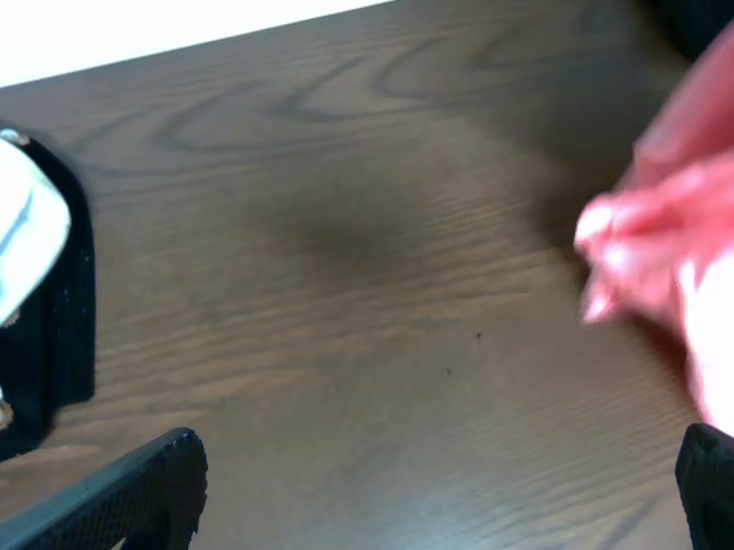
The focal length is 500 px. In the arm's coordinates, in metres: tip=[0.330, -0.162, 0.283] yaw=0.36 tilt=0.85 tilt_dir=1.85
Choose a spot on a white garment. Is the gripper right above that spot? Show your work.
White garment: pixel (5, 220)
Where the gripper would land: (392, 472)
Error right in the image ≈ -0.272 m
Error up in the image ≈ 0.156 m
Image right, in the arm's axes = (cos(yaw), sin(yaw)) = (cos(0.36), sin(0.36)) = (0.936, 0.352)
Image up, in the arm's axes = (-sin(yaw), cos(yaw)) = (-0.352, 0.936)
Move = error right × image right + error up × image up = -0.272 × (0.936, 0.352) + 0.156 × (-0.352, 0.936) = (-0.310, 0.050) m
Target = tip + move = (0.330, -0.162) + (-0.310, 0.050) = (0.020, -0.112) m
Distance to move = √((-0.310)² + 0.050²) = 0.314 m
Lined up (within 0.02 m)? 0.314 ≥ 0.02, so no
